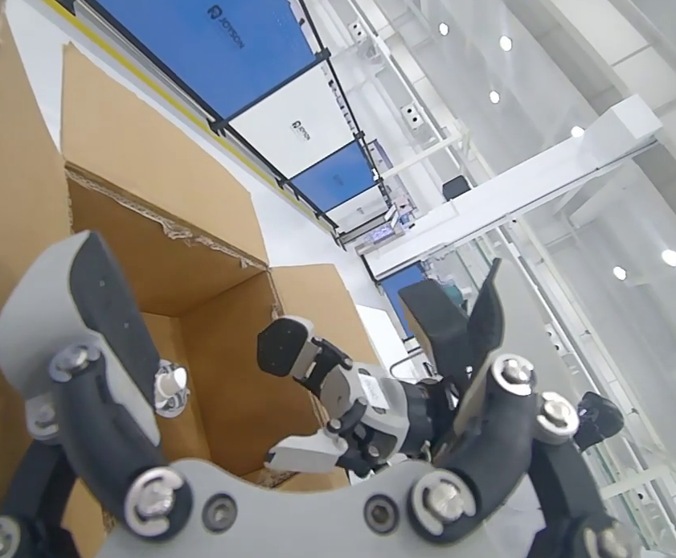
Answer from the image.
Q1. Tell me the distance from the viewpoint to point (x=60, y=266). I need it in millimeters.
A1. The camera sees point (x=60, y=266) at a depth of 81 mm.

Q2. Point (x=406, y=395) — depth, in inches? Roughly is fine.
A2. Along the camera's viewing axis, point (x=406, y=395) is 13 in out.

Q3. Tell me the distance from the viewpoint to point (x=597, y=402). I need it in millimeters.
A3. The depth of point (x=597, y=402) is 1831 mm.

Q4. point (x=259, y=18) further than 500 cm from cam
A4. no

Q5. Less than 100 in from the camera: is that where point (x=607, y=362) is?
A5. no

